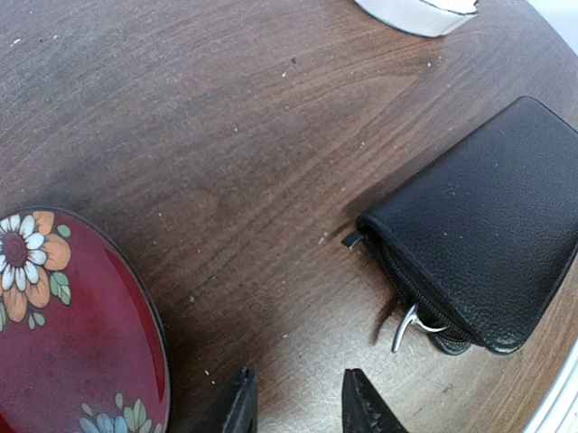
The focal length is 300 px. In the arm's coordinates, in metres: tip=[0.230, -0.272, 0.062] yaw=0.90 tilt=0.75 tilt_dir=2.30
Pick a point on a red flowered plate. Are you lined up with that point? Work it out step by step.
Red flowered plate: at (85, 369)
Where the gripper would land if lowered vertically: (283, 362)
Offset right in the image: about -0.102 m
Offset up in the image: about -0.012 m
Image right, in the arm's axes = (cos(yaw), sin(yaw)) = (cos(0.90), sin(0.90)) = (0.622, 0.783)
Image up, in the arm's axes = (-sin(yaw), cos(yaw)) = (-0.783, 0.622)
Move = offset right * image right + offset up * image up = -0.102 * (0.622, 0.783) + (-0.012) * (-0.783, 0.622) = (-0.054, -0.087) m
Target = tip + move = (0.230, -0.272) + (-0.054, -0.087) = (0.176, -0.359) m
Length of the move = sqrt((-0.054)^2 + (-0.087)^2) = 0.102 m
Lined up (within 0.02 m)? 0.102 >= 0.02, so no
